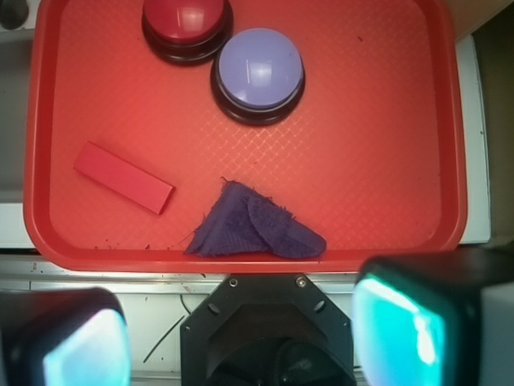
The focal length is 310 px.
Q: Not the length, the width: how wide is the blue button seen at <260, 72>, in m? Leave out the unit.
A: 0.076
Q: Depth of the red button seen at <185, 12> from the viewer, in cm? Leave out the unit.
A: 25.7
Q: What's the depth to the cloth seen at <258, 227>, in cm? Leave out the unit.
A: 26.4
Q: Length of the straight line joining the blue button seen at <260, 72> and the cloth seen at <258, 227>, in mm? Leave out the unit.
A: 131
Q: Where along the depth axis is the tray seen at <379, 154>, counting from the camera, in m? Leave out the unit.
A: 0.288
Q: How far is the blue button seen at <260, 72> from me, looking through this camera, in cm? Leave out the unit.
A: 25.6
